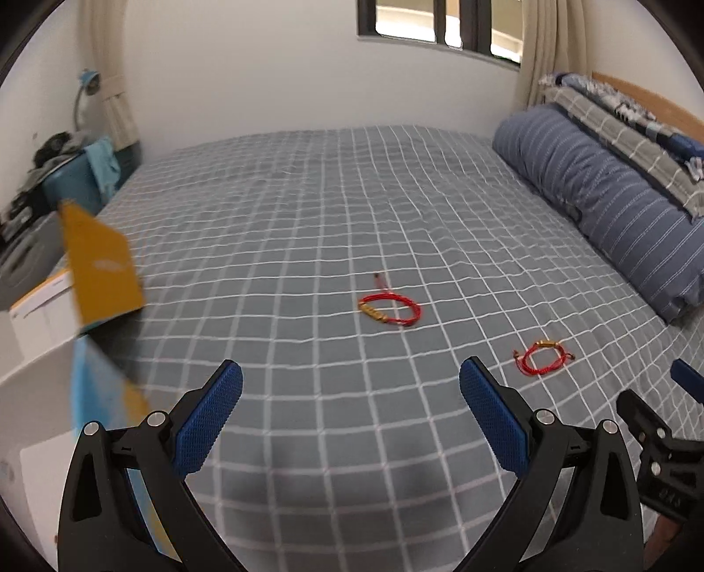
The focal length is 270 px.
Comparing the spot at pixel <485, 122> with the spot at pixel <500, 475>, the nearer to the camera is the spot at pixel <500, 475>.
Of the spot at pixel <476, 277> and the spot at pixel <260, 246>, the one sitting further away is the spot at pixel <260, 246>.
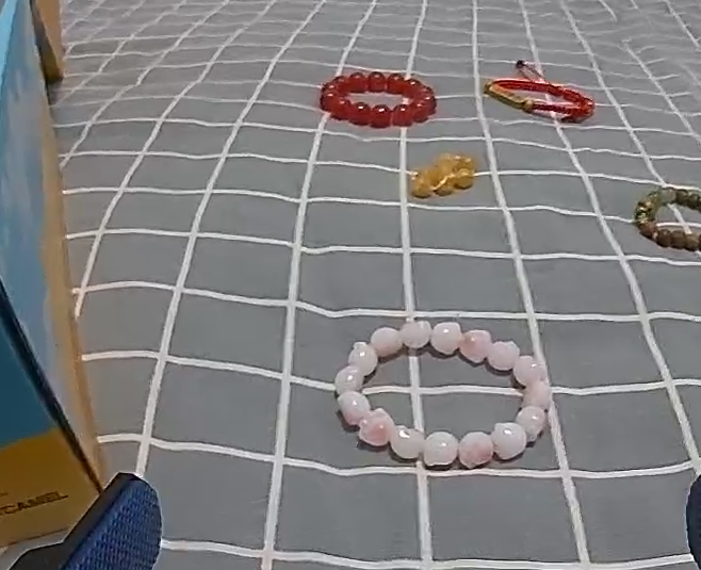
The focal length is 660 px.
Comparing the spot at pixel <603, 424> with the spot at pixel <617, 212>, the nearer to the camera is the spot at pixel <603, 424>.
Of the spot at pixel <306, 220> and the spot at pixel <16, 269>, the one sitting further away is the spot at pixel <306, 220>.
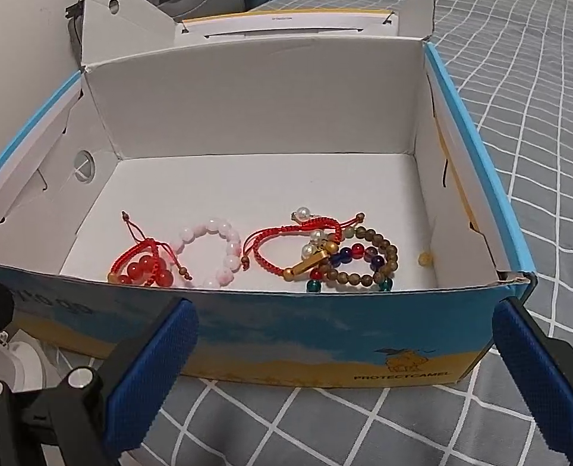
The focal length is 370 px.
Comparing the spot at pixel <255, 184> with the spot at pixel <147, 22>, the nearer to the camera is the spot at pixel <255, 184>.
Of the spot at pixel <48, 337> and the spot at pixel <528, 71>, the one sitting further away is the spot at pixel <528, 71>.
